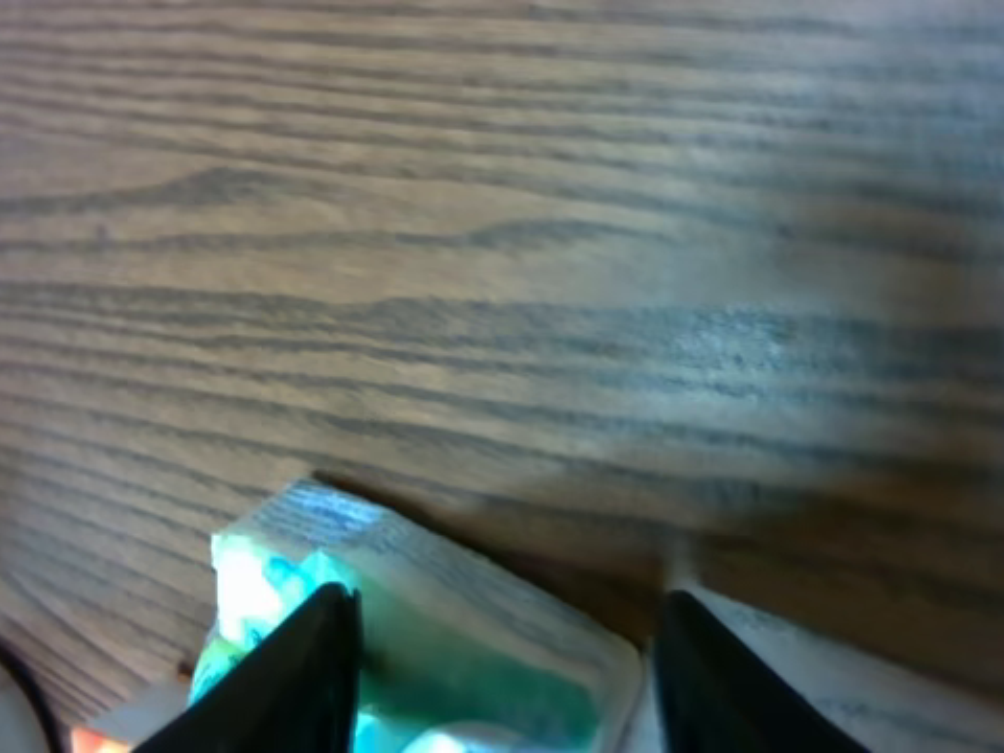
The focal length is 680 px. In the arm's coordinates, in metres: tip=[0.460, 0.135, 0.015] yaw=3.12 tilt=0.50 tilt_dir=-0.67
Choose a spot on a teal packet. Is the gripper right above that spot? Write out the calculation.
Teal packet: at (498, 676)
Going straight down, the gripper lands at: (573, 566)
Offset right in the image: about -0.003 m
Offset up in the image: about -0.009 m
Image right, in the arm's axes = (cos(yaw), sin(yaw)) = (cos(3.12), sin(3.12)) = (-1.000, 0.022)
Image up, in the arm's axes = (-sin(yaw), cos(yaw)) = (-0.022, -1.000)
Move = offset right * image right + offset up * image up = -0.003 * (-1.000, 0.022) + (-0.009) * (-0.022, -1.000) = (0.003, 0.009) m
New position = tip + move = (0.460, 0.135) + (0.003, 0.009) = (0.463, 0.144) m
Length of the move = sqrt(0.003^2 + 0.009^2) = 0.009 m
Lined up (within 0.02 m)? 0.009 < 0.02, so yes
